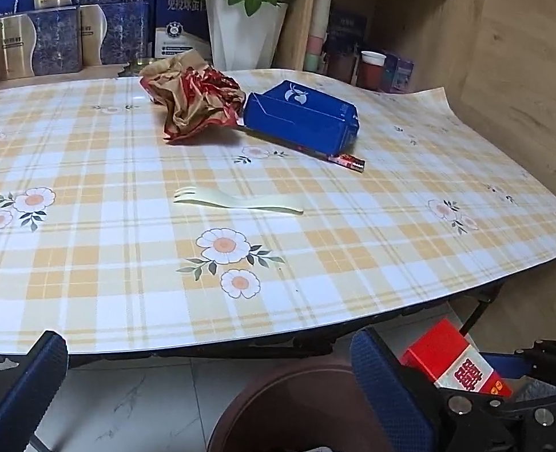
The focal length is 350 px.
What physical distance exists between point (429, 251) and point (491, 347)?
0.760 meters

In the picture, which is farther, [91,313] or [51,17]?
[51,17]

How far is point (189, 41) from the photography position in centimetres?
82.9

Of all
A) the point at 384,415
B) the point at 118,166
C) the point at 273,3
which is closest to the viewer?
the point at 384,415

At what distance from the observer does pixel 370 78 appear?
2.743ft

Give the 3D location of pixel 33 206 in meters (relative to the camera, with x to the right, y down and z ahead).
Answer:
(-0.205, -0.017, 0.246)

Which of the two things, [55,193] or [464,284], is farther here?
[464,284]

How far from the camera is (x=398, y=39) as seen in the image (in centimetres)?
93.7

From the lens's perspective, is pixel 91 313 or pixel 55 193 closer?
pixel 91 313

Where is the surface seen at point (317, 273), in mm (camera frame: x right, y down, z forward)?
(30, 35, 259)

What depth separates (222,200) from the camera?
0.305 m

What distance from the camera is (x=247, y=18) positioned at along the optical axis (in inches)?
24.39

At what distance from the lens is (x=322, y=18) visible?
694 millimetres

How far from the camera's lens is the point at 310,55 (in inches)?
29.21

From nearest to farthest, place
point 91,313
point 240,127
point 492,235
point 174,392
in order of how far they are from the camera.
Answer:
1. point 91,313
2. point 492,235
3. point 240,127
4. point 174,392

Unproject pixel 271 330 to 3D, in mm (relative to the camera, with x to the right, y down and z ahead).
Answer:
(-2, 64, 209)

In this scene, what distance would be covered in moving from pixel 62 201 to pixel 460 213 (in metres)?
0.431

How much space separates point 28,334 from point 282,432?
39.9cm

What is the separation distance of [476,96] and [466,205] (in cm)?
63.6

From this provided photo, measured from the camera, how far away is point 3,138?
329mm

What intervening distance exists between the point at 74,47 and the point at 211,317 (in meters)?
0.764

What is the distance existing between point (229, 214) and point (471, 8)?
94.2 cm

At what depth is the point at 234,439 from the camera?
0.343 m
